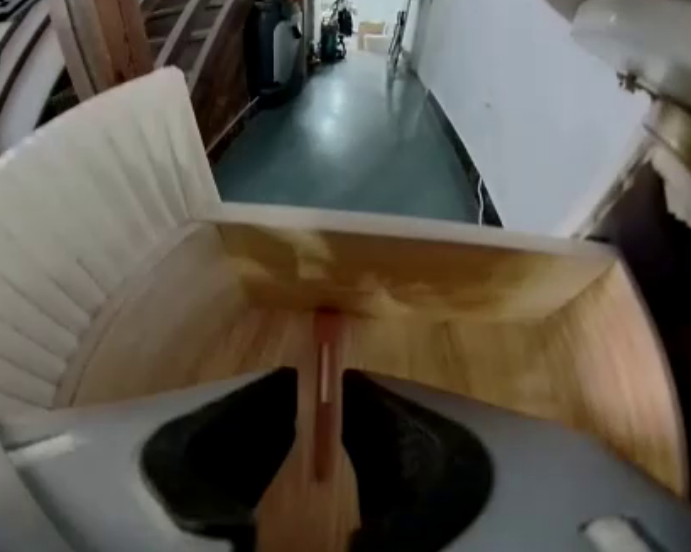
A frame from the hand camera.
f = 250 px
1. If I'm looking through this camera, how far away is point (511, 167), in feet? No need to be exact. Format: JSON
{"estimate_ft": 3}
2. Looking at this photo, what's the depth of point (289, 9), in feet? No need to be exact. Format: JSON
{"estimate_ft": 4}
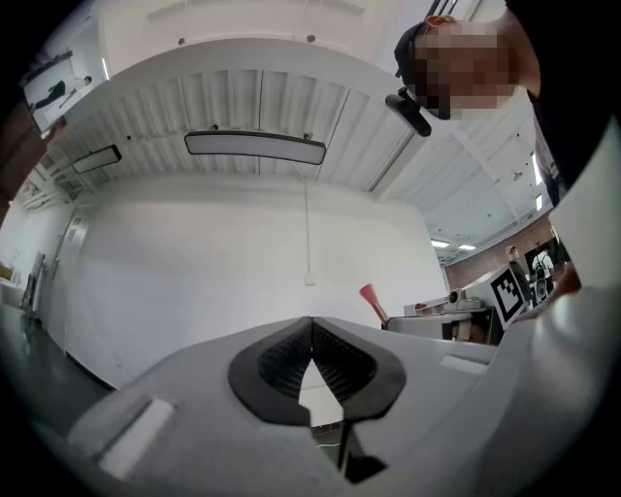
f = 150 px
3. If I'm looking through this camera, how far away is point (318, 175), in feet? No need to be exact. Format: JSON
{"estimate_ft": 6}
4. Looking at this photo, what's the depth of point (446, 263), in feet? No need to be exact. Format: JSON
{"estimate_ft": 15}
